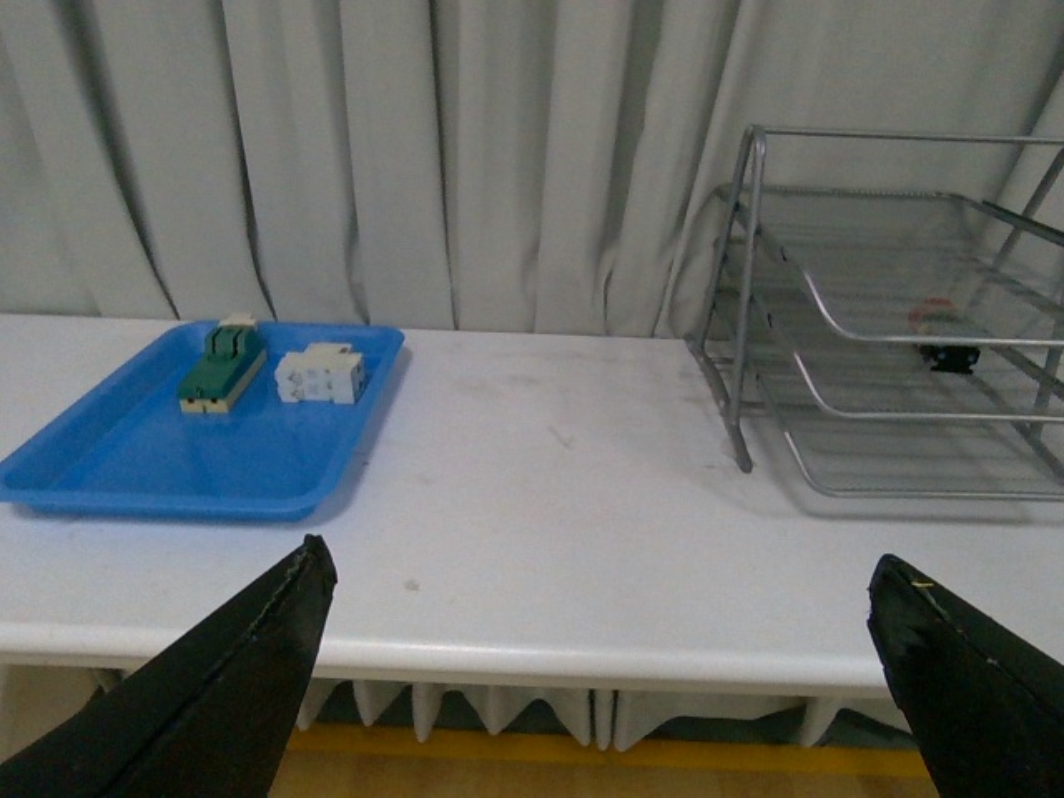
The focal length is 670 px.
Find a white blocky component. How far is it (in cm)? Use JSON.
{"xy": [326, 373], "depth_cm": 65.1}
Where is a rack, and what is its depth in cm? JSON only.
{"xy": [918, 300], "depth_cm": 69.4}
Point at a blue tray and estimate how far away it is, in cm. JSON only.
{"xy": [123, 453], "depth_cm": 57.7}
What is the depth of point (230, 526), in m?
0.497
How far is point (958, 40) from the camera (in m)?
0.596
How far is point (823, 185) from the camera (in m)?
0.648
